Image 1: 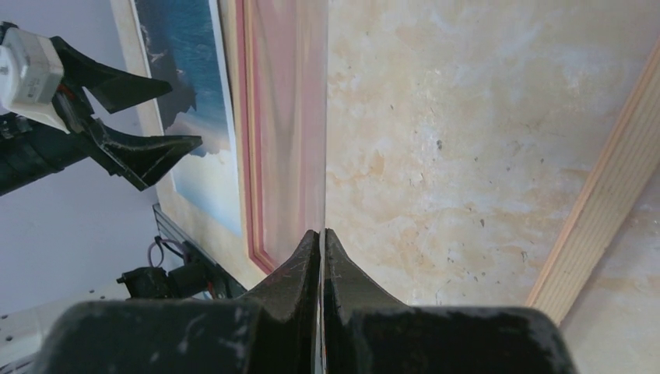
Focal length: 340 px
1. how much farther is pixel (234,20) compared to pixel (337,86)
~3.2 inches
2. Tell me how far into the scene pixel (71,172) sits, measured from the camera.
~28.9 inches
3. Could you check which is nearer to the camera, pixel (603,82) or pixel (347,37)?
pixel (603,82)
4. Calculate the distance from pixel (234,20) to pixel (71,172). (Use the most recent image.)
~24.5 inches
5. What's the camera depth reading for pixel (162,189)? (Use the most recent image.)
~29.9 inches
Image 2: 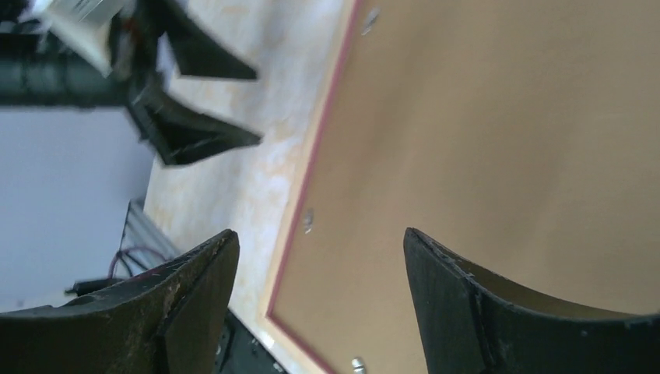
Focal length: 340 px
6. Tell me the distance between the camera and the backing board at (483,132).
~9.8 inches
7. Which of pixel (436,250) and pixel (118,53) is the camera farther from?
pixel (118,53)
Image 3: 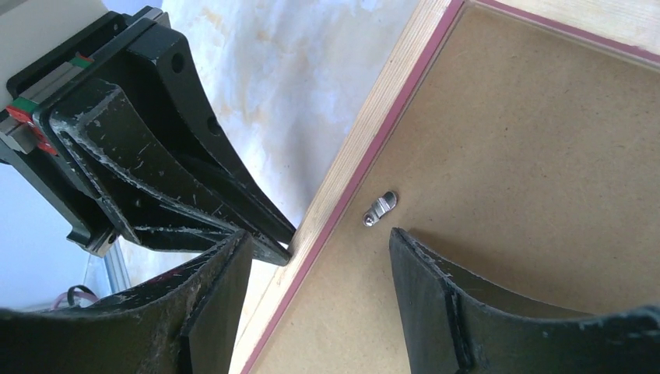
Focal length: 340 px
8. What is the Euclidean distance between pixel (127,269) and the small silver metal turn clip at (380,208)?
~18.2 inches
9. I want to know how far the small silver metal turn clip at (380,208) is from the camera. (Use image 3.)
~6.2 inches
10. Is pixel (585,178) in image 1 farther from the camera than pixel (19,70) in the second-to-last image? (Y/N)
N
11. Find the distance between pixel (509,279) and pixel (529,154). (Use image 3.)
~1.8 inches
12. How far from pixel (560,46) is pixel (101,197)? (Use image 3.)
~7.3 inches
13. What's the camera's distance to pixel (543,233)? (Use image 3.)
~4.7 inches
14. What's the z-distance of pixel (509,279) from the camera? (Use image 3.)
~4.9 inches
